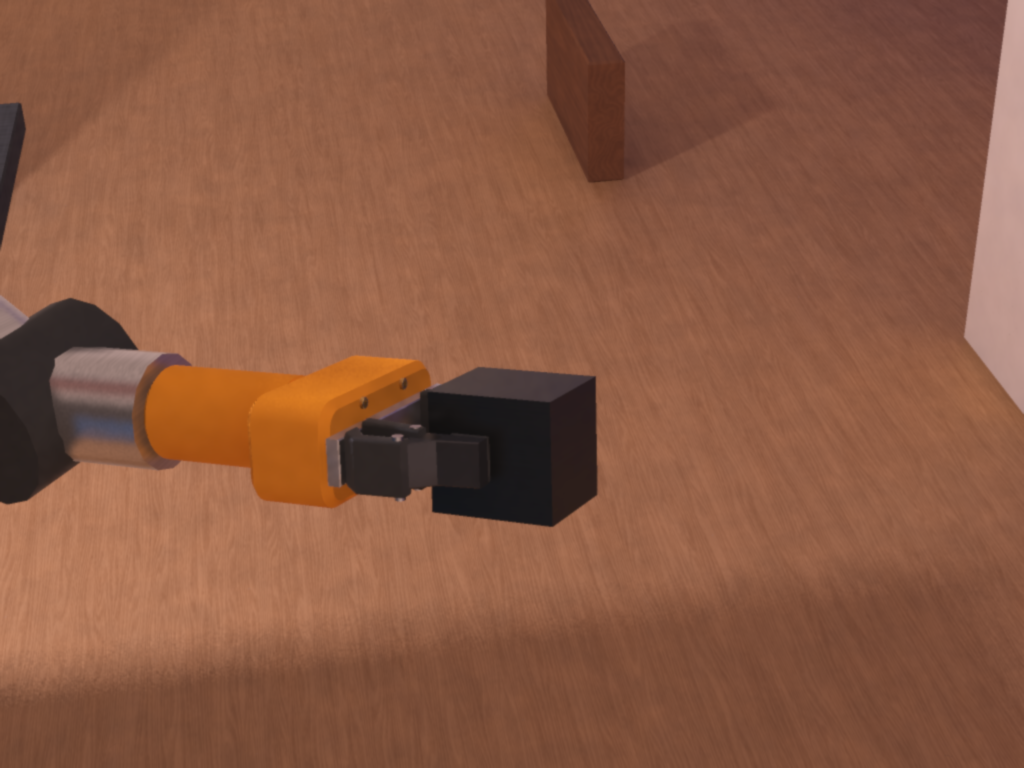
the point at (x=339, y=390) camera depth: 0.69 m
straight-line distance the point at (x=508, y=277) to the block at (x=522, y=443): 2.16 m
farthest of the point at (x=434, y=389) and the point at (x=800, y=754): the point at (x=800, y=754)
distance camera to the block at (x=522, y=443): 0.66 m
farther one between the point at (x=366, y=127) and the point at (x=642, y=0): the point at (x=642, y=0)
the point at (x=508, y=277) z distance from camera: 2.81 m
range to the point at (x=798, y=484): 2.29 m
